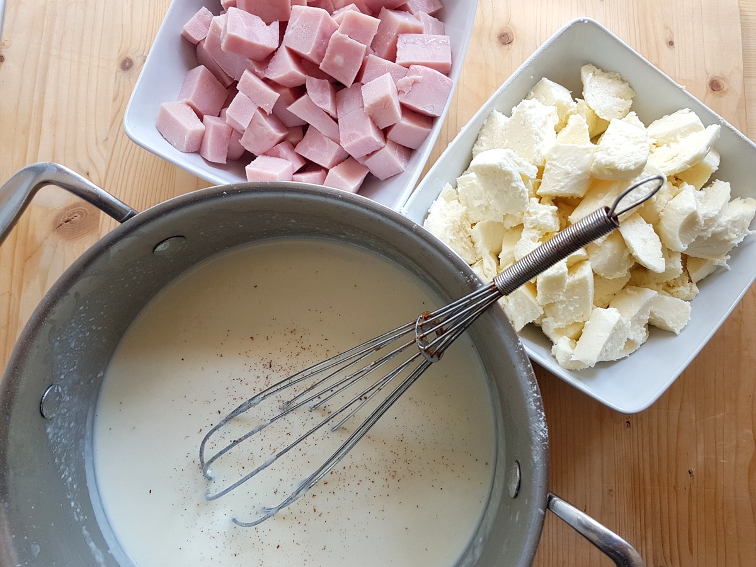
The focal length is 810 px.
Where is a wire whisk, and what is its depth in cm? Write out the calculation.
Position in the image: (373, 372)
Opposite edges: (207, 496), (664, 179)
Size in the image = sqrt((664 - 207)**2 + (496 - 179)**2) = 556 px
Actual size ~ 28.7 cm
Distance from the camera = focal length * actual size / size in the image = 810 * 28.7 / 556 = 41.8 cm
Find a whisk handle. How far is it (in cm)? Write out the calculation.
Position in the image: (570, 240)
Opposite edges: (496, 287), (664, 178)
Size in the image = sqrt((664 - 496)**2 + (287 - 178)**2) = 200 px
Actual size ~ 7.2 cm
Distance from the camera = focal length * actual size / size in the image = 810 * 7.2 / 200 = 29.2 cm
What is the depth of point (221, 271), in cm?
45.5
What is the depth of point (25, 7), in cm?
47.4
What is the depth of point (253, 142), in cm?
42.7
